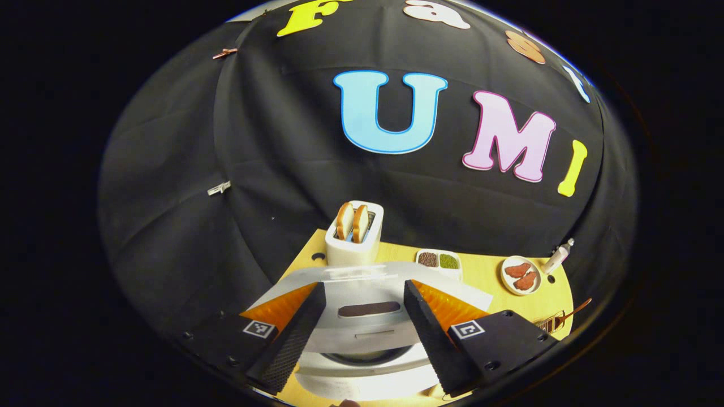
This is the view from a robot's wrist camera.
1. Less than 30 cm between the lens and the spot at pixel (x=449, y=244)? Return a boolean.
false
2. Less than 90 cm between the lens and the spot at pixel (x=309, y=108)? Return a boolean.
true
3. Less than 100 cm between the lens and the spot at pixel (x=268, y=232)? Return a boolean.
true
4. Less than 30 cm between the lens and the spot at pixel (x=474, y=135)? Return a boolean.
false
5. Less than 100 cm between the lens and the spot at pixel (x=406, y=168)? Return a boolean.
true
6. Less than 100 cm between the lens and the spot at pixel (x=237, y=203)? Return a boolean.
true
